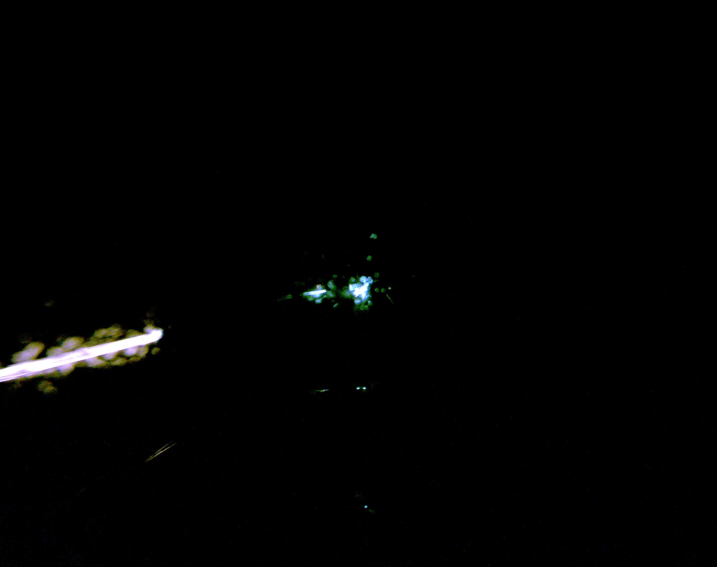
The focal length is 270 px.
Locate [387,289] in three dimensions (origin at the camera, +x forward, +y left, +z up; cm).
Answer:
(4317, -391, -124)

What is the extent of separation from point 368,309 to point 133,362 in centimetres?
1228

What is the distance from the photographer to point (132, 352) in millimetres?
4224

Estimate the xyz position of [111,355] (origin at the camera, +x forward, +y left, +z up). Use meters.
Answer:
(4.15, 3.90, -1.13)

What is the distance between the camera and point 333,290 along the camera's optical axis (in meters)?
34.1

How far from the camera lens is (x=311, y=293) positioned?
110ft

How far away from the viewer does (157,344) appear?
4.34 m

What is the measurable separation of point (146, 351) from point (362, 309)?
11.9 metres

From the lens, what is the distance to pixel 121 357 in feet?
13.7

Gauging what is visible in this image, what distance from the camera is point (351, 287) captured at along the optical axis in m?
61.8

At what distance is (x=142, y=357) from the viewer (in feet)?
13.8

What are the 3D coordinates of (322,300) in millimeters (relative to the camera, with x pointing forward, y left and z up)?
(33797, 5106, -2341)

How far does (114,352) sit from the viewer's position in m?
4.15

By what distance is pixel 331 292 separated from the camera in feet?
112
